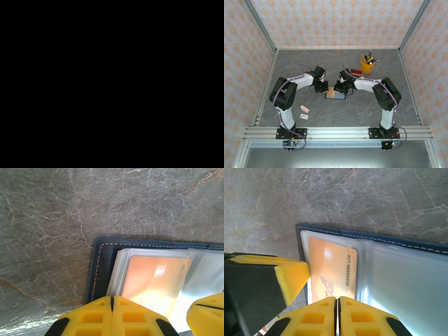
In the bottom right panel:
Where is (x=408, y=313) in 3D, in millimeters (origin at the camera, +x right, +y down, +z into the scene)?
(44, 38, 84)

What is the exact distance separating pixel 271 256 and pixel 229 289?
0.06 m

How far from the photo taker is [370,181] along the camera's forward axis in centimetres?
8.0

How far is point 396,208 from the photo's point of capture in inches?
2.99

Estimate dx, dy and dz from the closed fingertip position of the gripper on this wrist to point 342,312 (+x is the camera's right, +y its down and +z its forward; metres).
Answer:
(0.002, -0.004, -0.025)

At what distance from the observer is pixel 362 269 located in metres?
0.10

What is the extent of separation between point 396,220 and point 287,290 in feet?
0.31

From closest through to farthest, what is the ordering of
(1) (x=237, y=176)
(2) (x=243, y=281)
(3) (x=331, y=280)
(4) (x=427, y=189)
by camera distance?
(4) (x=427, y=189), (2) (x=243, y=281), (3) (x=331, y=280), (1) (x=237, y=176)

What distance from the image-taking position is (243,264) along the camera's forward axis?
0.10 metres

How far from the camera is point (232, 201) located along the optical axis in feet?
0.79

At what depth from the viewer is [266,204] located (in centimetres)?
16.6

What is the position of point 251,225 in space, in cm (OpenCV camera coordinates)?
(-13.8, -4.1, 21.7)

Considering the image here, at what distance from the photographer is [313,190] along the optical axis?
11.1 centimetres

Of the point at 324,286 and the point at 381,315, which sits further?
the point at 324,286

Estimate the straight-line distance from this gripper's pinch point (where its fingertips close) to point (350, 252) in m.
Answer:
0.04

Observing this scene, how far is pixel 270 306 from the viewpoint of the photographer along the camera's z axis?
0.341 ft

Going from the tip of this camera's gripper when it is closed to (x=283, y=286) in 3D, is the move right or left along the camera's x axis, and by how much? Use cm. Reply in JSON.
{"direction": "left", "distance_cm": 4.2}

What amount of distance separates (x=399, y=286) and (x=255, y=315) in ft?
0.34

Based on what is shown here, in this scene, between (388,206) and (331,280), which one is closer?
(388,206)

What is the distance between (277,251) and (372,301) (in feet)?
0.47

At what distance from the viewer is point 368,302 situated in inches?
3.96

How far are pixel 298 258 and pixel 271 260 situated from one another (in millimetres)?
39

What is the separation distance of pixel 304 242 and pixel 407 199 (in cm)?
9.3

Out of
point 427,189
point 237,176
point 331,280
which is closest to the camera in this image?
point 427,189

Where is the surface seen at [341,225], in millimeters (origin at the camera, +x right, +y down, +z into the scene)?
(3, -19, 104)

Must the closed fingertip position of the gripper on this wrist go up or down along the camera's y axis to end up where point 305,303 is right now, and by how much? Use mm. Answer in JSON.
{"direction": "down", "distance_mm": 34}

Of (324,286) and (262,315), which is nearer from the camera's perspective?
(262,315)
